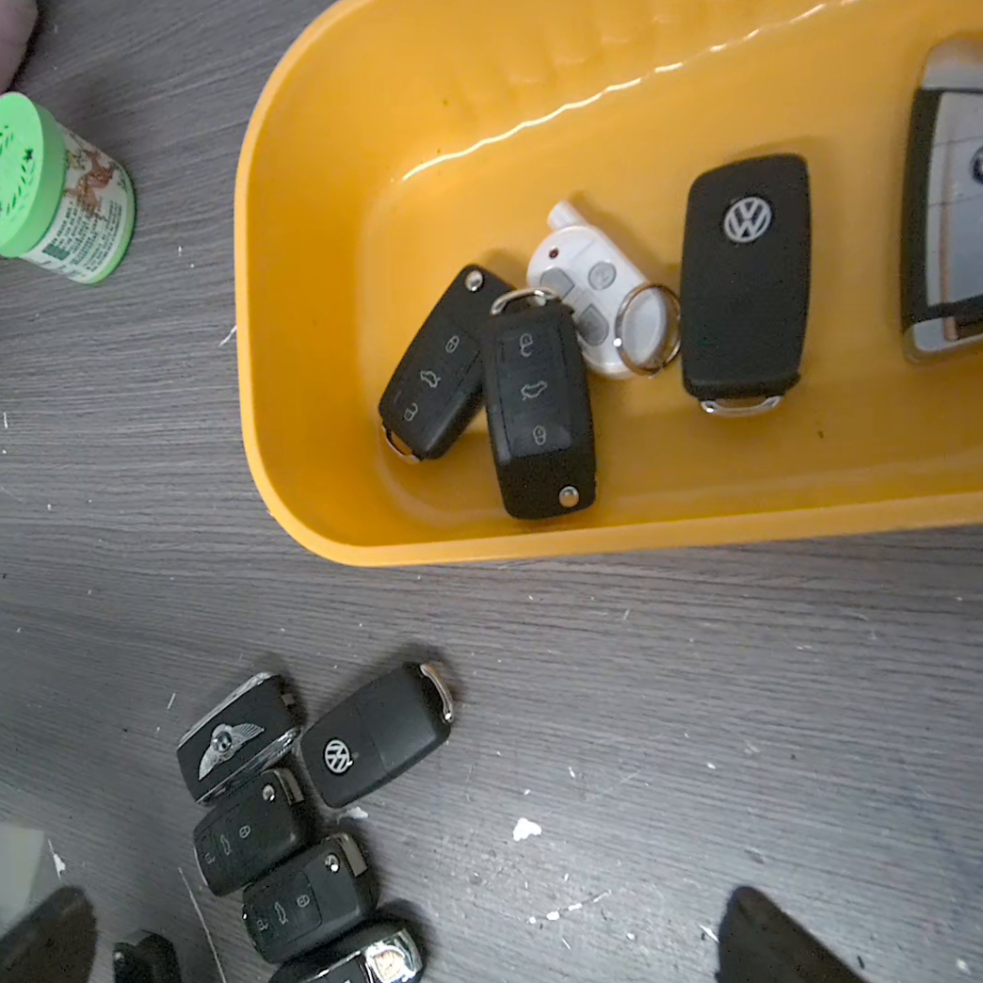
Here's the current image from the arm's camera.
Query: Which side of the frame, right or left, would you cut away to lose the small flip key near (536, 379) while keeping the black three-button car key near (253, 830)?
Result: right
Query: Would moving the black three-button car key near (253, 830) leftward in the camera view bring it horizontally closer to the small flip key near (536, 379)?
Result: no
